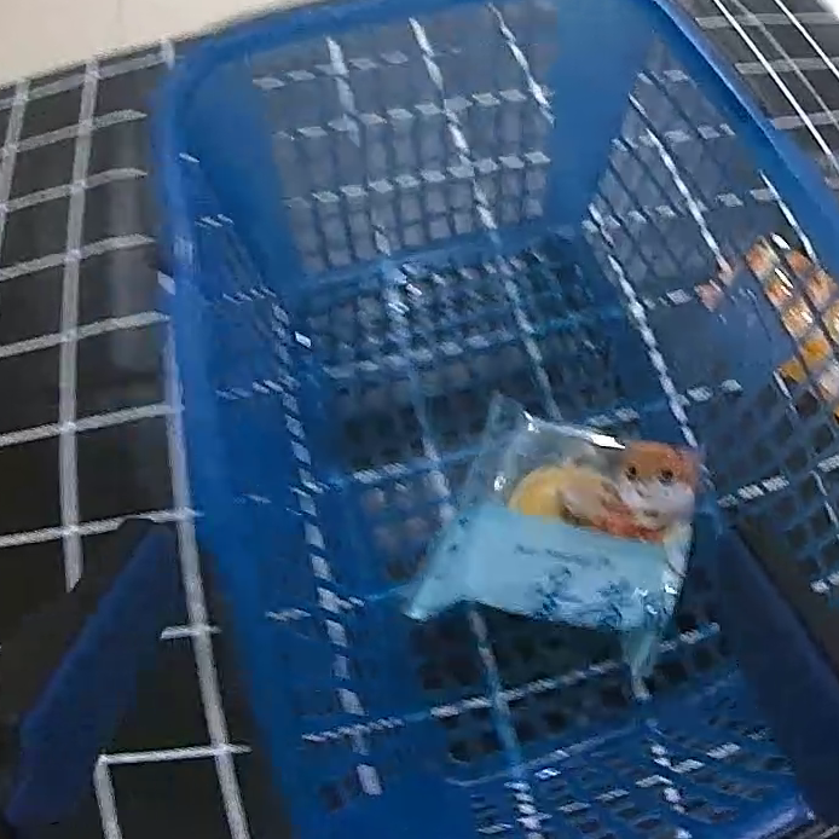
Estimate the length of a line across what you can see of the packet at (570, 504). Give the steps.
Physical span ≈ 6.5 cm
Edge pixels: (536, 619), (592, 430)
Span in the image = √((592 - 536)² + (619 - 430)²) = 197 px
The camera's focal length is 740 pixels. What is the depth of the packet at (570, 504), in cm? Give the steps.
Depth = focal length · physical span / span in the image = 740 · 6.5 / 197 = 24.4 cm
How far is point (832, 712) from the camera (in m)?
0.067
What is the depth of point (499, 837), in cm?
16.0
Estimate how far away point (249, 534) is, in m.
0.149
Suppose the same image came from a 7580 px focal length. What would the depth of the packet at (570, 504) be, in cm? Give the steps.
Depth = focal length · physical span / span in the image = 7580 · 6.5 / 197 = 250.1 cm
